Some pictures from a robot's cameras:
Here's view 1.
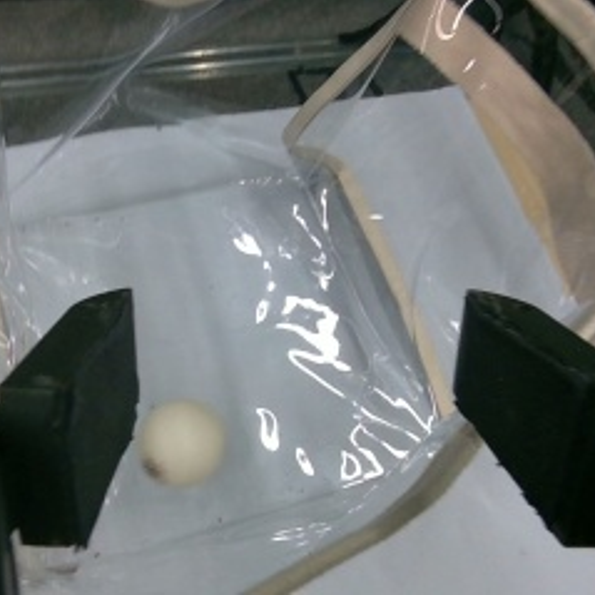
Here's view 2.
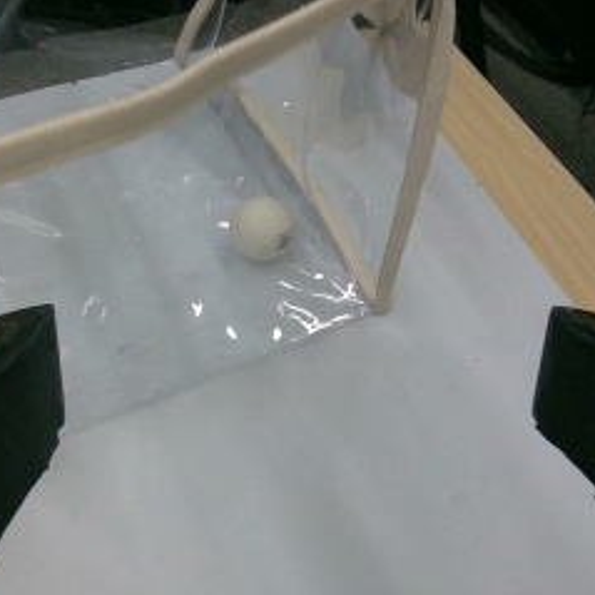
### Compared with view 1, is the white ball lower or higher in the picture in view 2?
higher

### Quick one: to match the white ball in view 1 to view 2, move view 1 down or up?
up

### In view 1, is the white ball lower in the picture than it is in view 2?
yes

